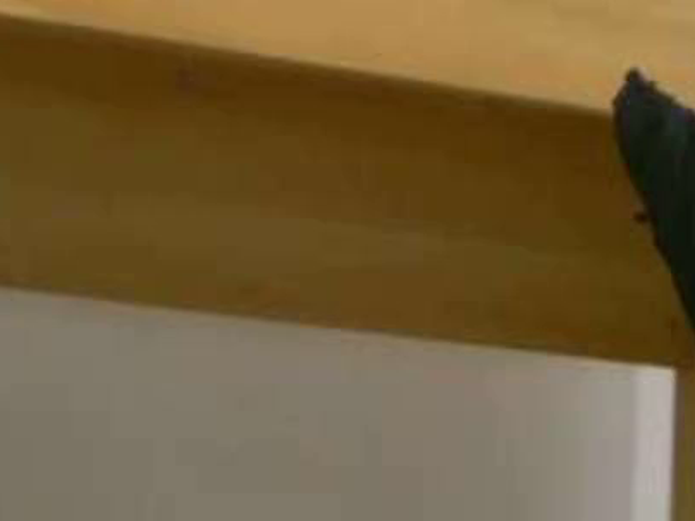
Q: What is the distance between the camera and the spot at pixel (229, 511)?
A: ~75.3 centimeters.
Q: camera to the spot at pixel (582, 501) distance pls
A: ~83.3 centimeters.
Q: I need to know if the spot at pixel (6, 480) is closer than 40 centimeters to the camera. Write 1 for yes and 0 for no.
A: 0
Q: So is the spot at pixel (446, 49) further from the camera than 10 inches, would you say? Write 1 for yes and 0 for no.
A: 1
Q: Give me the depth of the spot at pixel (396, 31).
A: ~40.2 centimeters.
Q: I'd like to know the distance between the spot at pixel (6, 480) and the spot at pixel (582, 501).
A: ~52.0 centimeters.
